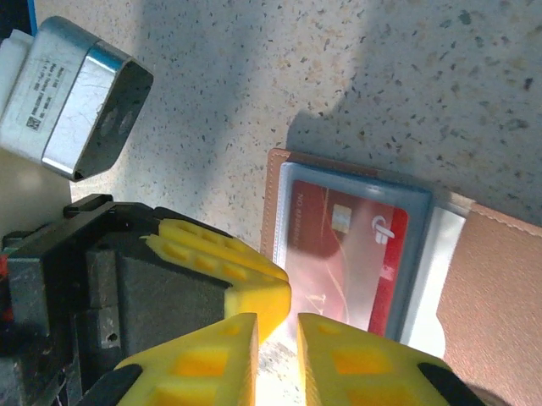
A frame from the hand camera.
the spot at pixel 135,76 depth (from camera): 111 millimeters
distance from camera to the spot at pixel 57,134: 97 millimeters
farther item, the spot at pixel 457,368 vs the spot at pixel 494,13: the spot at pixel 457,368
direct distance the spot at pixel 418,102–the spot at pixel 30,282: 137 millimeters
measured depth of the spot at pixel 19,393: 87 millimeters
